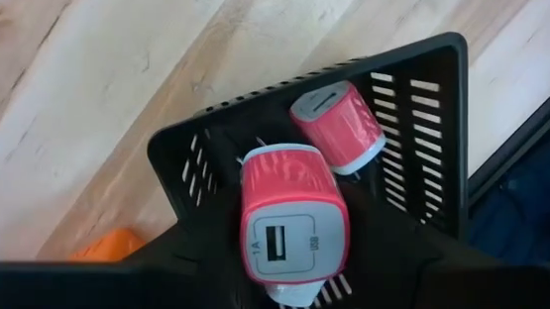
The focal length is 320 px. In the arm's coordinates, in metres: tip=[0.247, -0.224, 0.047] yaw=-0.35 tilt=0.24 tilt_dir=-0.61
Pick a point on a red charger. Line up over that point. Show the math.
Red charger: pixel (293, 223)
Where the gripper would land: (289, 193)
Gap right in the image ≈ -0.008 m
Gap up in the image ≈ 0.009 m (measured in the arm's xy plane; from this camera angle, the point appears below the landing spot)
Image right, in the arm's axes = (cos(yaw), sin(yaw)) = (cos(-0.35), sin(-0.35)) = (0.939, -0.343)
Image up, in the arm's axes = (-sin(yaw), cos(yaw)) = (0.343, 0.939)
Move = gap right × image right + gap up × image up = -0.008 × (0.939, -0.343) + 0.009 × (0.343, 0.939) = (-0.004, 0.011) m
Target = tip + move = (0.247, -0.224) + (-0.004, 0.011) = (0.243, -0.213) m
Length of the move = √((-0.004)² + 0.011²) = 0.012 m
Already lined up (within 0.02 m)? 0.012 < 0.02, so yes
